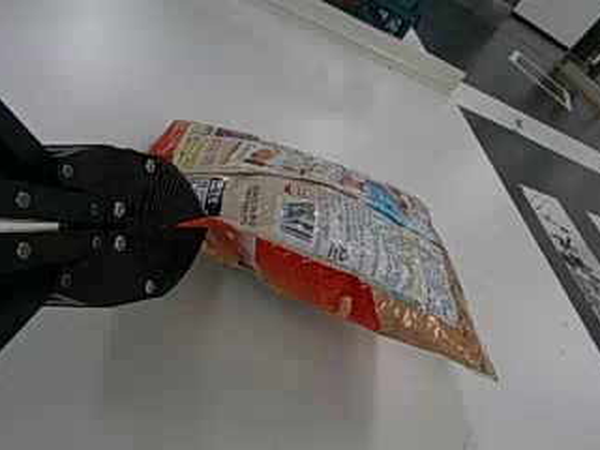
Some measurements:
How much distance separates the camera from the spot at <473, 57>, in inches?
175.5 inches
Give me the direct distance from the spot at <591, 107> to the spot at <225, 370>. Measure in inches.
296.0 inches
Please determine whether the spot at <591, 107> is closer to the camera than the spot at <565, 186>.
No
is the spot at <225, 370> further away than 20 inches from cam
No
Depth of the spot at <488, 250> from the viewer, in inches?
16.6 inches
How far is it from the spot at <32, 413> over to the spot at <565, 186>, in inches?
141.5 inches
